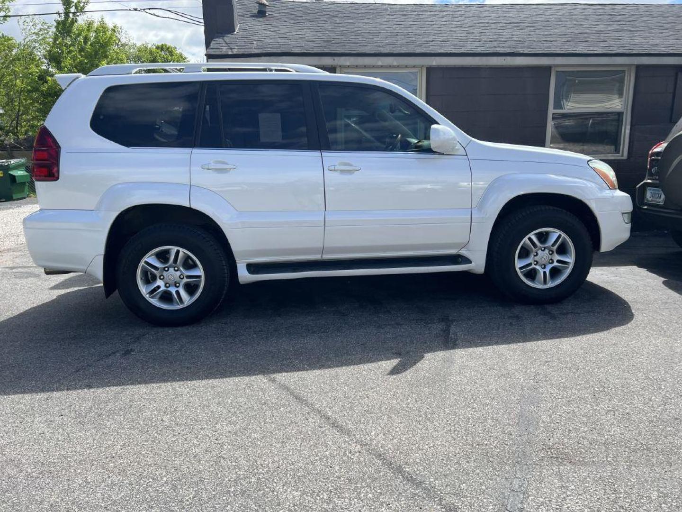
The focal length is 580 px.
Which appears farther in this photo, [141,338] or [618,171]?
[618,171]

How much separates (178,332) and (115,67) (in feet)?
7.43

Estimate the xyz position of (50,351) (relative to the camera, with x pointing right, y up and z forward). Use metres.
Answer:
(-2.16, -0.70, 4.32)

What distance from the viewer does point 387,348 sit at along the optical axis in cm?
424

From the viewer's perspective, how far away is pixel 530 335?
4477 millimetres

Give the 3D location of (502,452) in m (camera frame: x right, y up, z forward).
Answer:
(0.79, -0.97, 2.85)

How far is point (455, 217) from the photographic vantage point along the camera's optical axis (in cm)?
491

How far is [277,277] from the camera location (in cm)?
468

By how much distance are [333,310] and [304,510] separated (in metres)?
2.79

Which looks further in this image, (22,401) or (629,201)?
(629,201)

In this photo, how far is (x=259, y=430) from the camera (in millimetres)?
3109

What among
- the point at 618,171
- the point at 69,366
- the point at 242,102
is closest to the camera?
the point at 69,366

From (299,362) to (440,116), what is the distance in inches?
98.2

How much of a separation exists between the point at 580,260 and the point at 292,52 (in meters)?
5.35

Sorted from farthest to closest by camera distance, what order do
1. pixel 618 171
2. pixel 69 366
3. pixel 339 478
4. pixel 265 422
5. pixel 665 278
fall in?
pixel 618 171 → pixel 665 278 → pixel 69 366 → pixel 265 422 → pixel 339 478

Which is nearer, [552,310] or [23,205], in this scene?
[552,310]

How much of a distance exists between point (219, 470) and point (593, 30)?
1013 centimetres

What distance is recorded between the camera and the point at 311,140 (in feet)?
15.7

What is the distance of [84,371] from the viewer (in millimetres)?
3924

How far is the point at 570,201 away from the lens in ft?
17.3

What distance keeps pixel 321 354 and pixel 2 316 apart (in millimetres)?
3070

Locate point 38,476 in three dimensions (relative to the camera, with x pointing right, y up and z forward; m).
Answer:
(-1.42, -1.03, 2.72)

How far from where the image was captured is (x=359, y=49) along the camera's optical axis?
8758mm
